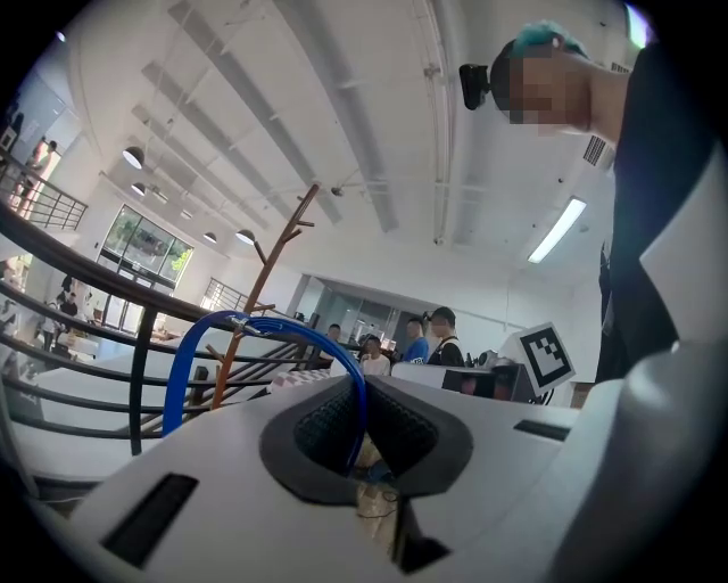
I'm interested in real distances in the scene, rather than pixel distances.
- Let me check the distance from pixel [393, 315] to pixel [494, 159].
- 4.09 metres
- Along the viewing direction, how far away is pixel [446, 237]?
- 2.95 metres
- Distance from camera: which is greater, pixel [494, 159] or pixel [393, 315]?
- Pixel [393, 315]
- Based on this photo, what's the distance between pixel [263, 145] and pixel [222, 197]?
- 2.63 metres
